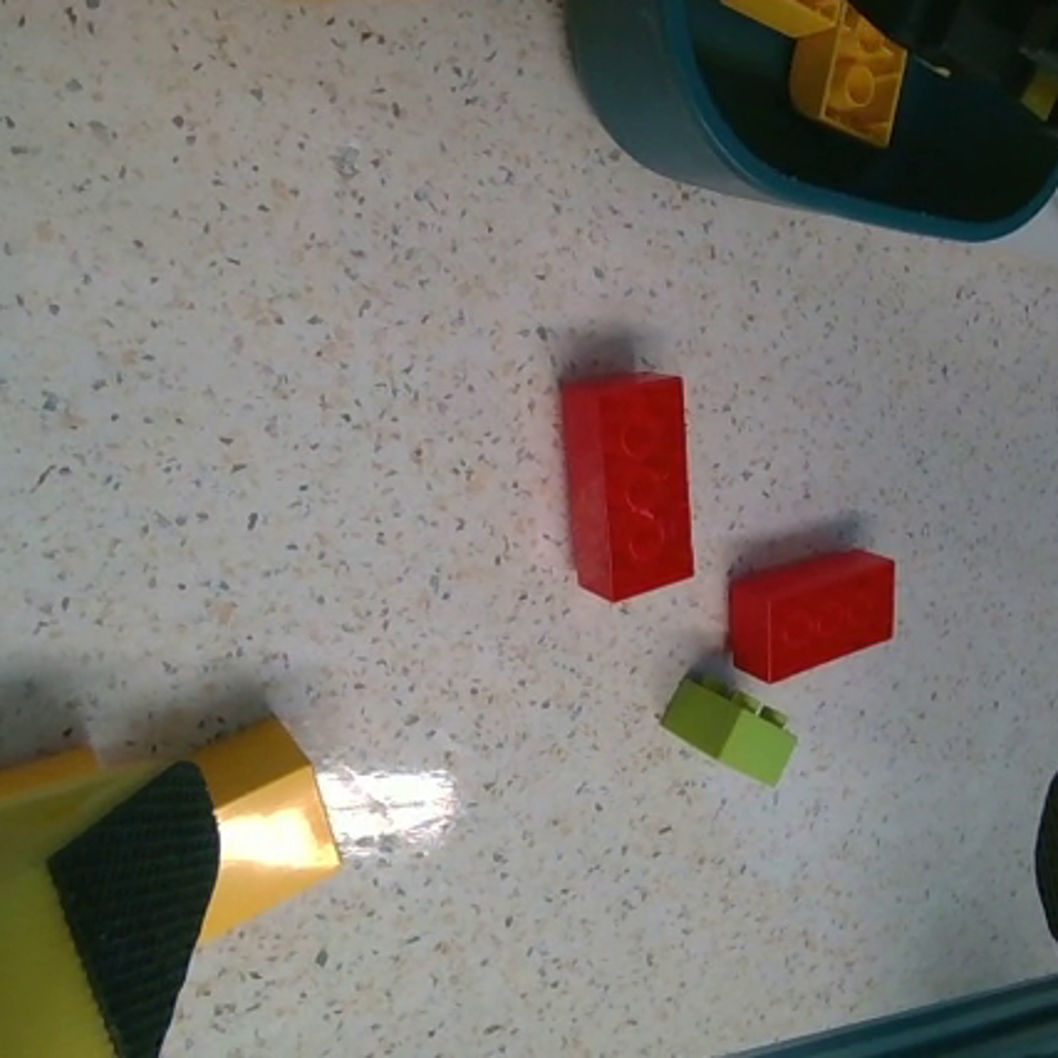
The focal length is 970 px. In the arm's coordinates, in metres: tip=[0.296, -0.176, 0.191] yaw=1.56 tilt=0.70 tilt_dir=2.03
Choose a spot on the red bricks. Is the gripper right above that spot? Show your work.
Red bricks: at (628, 484)
Spot straight below the gripper: (193, 497)
Offset right in the image ≈ 0.114 m
Offset up in the image ≈ -0.006 m
Image right, in the arm's axes = (cos(yaw), sin(yaw)) = (cos(1.56), sin(1.56)) = (0.011, 1.000)
Image up, in the arm's axes = (-sin(yaw), cos(yaw)) = (-1.000, 0.011)
Move = offset right * image right + offset up * image up = 0.114 * (0.011, 1.000) + (-0.006) * (-1.000, 0.011) = (0.007, 0.114) m
New position = tip + move = (0.296, -0.176) + (0.007, 0.114) = (0.303, -0.062) m
Length of the move = sqrt(0.007^2 + 0.114^2) = 0.114 m
Lined up (within 0.02 m)? 0.114 >= 0.02, so no
